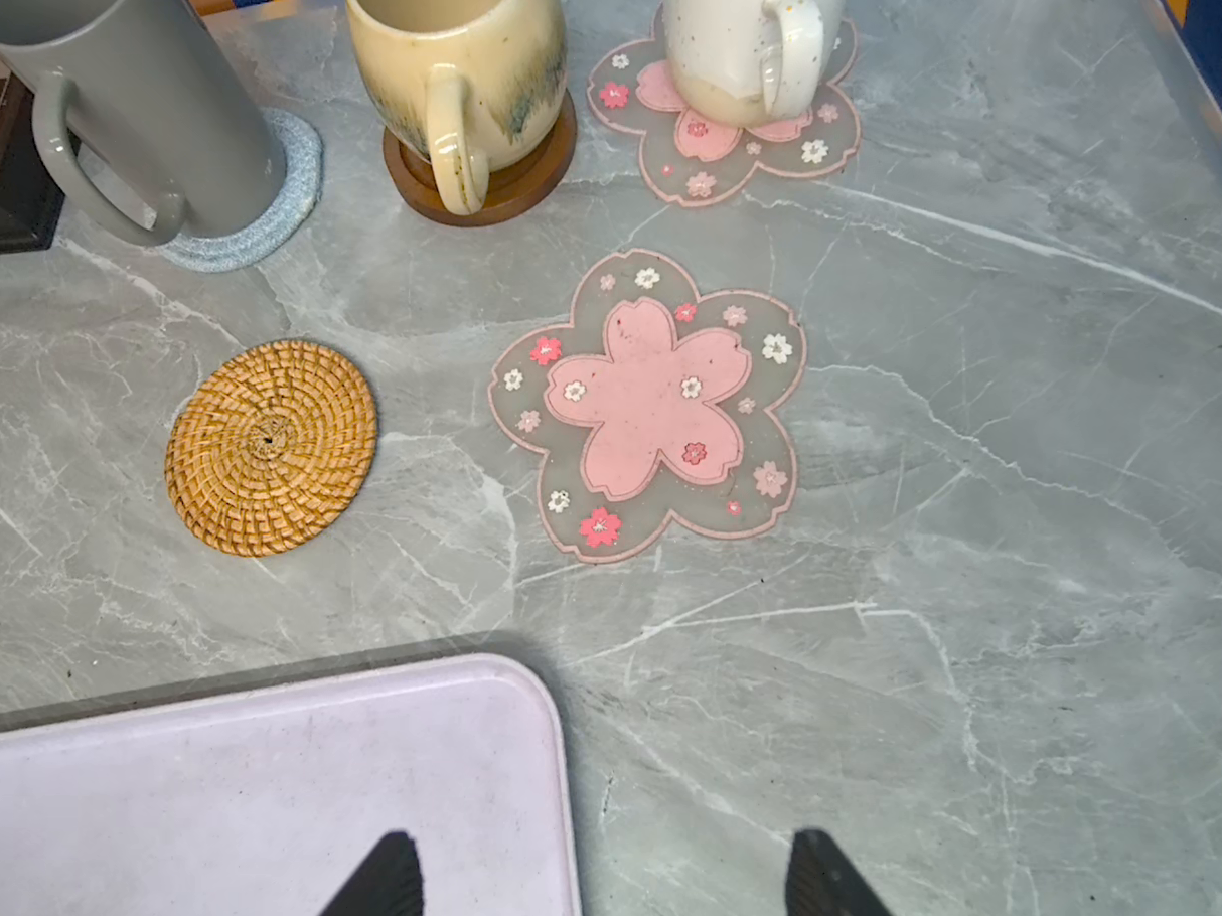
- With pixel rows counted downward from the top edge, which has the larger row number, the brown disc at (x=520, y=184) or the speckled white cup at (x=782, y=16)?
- the brown disc
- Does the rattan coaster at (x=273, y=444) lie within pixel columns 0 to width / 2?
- yes
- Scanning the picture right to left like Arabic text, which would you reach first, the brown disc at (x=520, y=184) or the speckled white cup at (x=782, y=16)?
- the speckled white cup
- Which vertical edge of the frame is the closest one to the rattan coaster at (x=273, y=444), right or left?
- left
